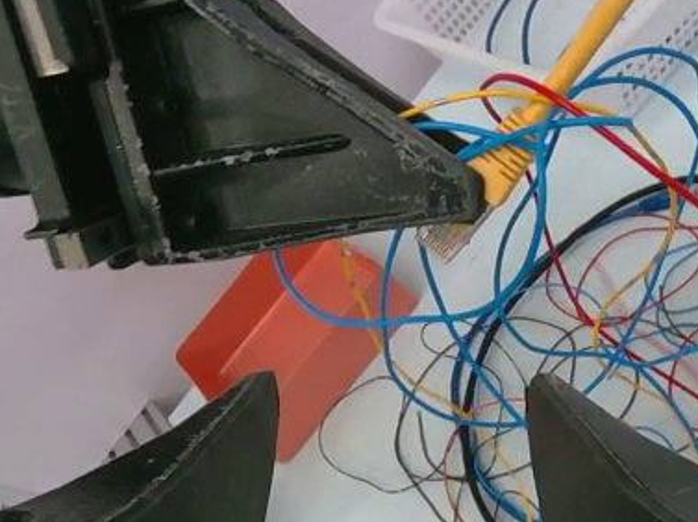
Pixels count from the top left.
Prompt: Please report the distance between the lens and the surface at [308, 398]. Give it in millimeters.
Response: 625 mm.

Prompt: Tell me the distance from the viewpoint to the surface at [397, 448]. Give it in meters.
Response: 0.570 m.

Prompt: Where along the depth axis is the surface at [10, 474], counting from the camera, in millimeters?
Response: 783 mm.

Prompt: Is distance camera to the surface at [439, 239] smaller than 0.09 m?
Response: No.

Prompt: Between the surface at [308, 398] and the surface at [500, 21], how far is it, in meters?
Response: 0.478 m.

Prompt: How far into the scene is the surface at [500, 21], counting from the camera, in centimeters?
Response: 81.5 cm.

